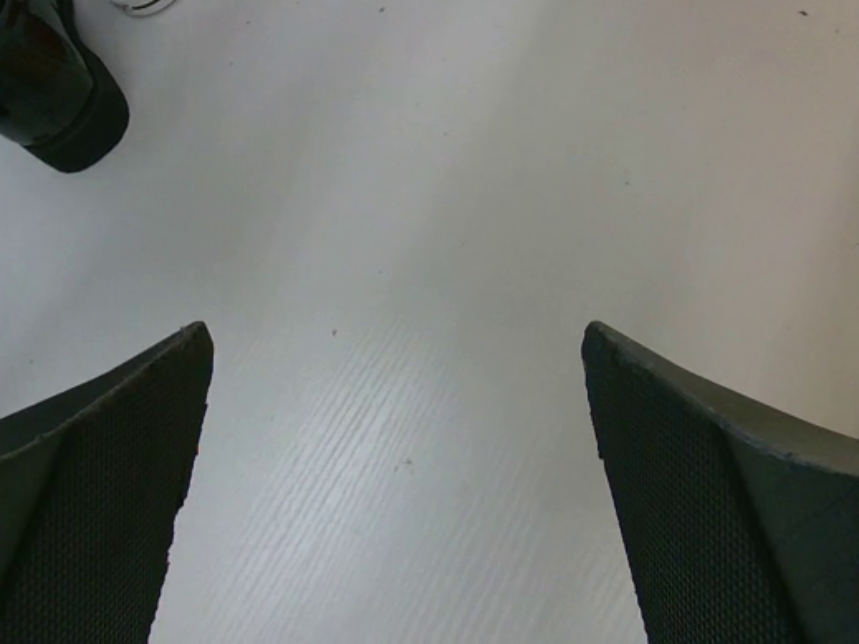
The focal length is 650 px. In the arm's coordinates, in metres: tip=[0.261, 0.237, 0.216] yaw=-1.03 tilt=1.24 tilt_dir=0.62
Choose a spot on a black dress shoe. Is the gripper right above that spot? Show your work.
Black dress shoe: at (50, 85)
Where the gripper would land: (491, 426)
Error right in the picture ≈ -0.257 m
Error up in the picture ≈ 0.211 m
Picture right, in the arm's axes = (cos(yaw), sin(yaw)) = (cos(-1.03), sin(-1.03)) = (0.515, -0.857)
Picture up, in the arm's axes = (-sin(yaw), cos(yaw)) = (0.857, 0.515)
Move = error right * picture right + error up * picture up = -0.257 * (0.515, -0.857) + 0.211 * (0.857, 0.515) = (0.048, 0.329) m
Goal = tip + move = (0.261, 0.237) + (0.048, 0.329) = (0.309, 0.566) m
Length of the move = sqrt(0.048^2 + 0.329^2) = 0.332 m
Lined up (within 0.02 m)? 0.332 >= 0.02, so no
